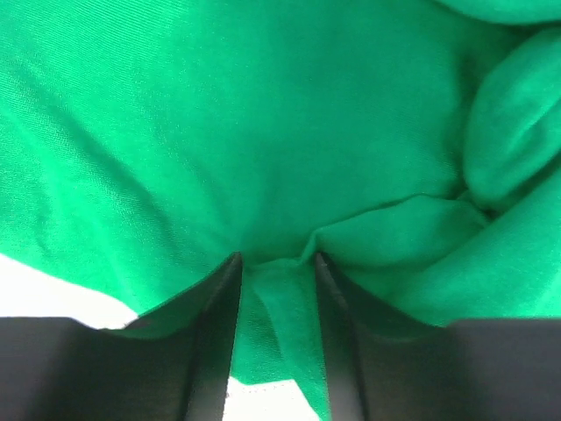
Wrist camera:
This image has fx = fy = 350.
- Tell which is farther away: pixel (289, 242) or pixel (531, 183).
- pixel (289, 242)
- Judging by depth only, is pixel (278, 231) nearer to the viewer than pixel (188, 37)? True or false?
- false
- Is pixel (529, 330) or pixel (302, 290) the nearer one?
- pixel (529, 330)
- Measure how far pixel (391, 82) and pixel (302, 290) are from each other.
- 8.9 cm
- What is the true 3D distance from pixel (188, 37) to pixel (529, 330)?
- 12.2 cm
